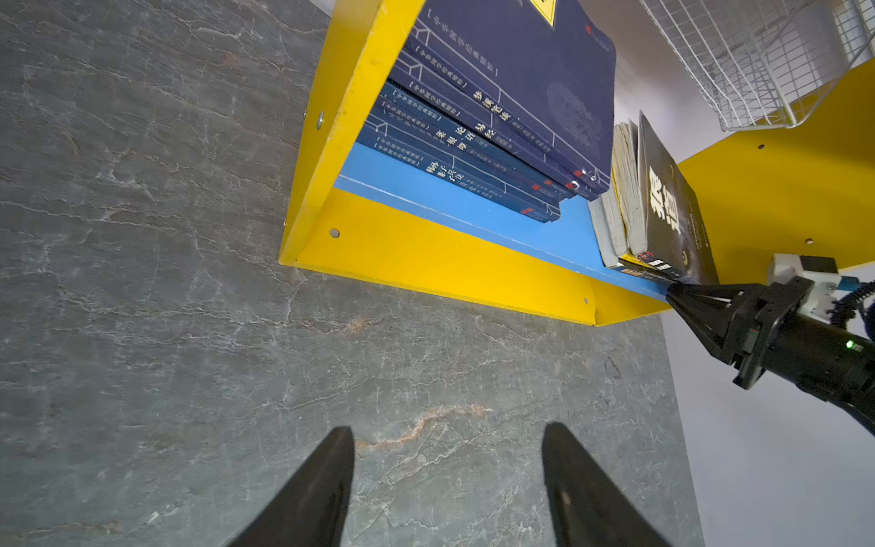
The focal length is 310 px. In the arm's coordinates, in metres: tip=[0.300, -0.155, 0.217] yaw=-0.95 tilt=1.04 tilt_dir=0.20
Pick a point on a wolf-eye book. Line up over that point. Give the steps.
Wolf-eye book: at (672, 203)
Where the gripper would land: (291, 435)
Gap right in the image ≈ 0.321 m
Gap up in the image ≈ 0.218 m
Image right, in the arm's axes = (cos(yaw), sin(yaw)) = (cos(-0.95), sin(-0.95)) = (0.582, -0.813)
Image up, in the arm's axes = (-sin(yaw), cos(yaw)) = (0.813, 0.582)
Move = gap right × image right + gap up × image up = 0.321 × (0.582, -0.813) + 0.218 × (0.813, 0.582) = (0.364, -0.134) m
New position = tip + move = (0.300, -0.155) + (0.364, -0.134) = (0.664, -0.289) m
Distance to move = √(0.364² + (-0.134)²) = 0.388 m
Lined up to begin with (within 0.02 m)? 0.388 ≥ 0.02, so no
